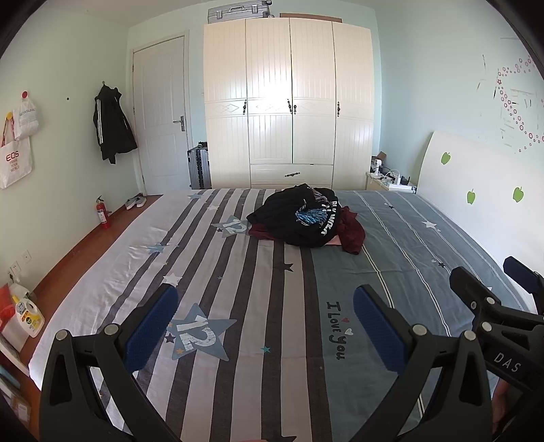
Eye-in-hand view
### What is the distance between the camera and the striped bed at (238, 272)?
roughly 27.3 inches

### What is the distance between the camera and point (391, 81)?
roughly 62.7 inches

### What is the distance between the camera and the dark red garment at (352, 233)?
roughly 33.0 inches

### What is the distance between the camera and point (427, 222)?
roughly 36.7 inches

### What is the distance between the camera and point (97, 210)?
roughly 70.3 inches

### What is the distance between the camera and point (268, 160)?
roughly 73.6 inches

